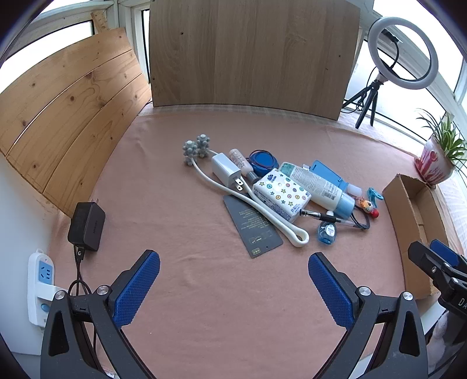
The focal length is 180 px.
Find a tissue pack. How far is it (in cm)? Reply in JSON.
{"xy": [282, 194], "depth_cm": 25.6}
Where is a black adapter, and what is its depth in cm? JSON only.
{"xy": [88, 226], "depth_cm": 19.0}
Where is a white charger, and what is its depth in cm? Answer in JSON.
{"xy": [226, 170], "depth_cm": 26.8}
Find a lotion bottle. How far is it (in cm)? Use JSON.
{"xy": [318, 185], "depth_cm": 27.3}
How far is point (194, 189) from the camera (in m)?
0.281
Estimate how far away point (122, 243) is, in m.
0.214
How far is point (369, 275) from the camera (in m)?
0.197
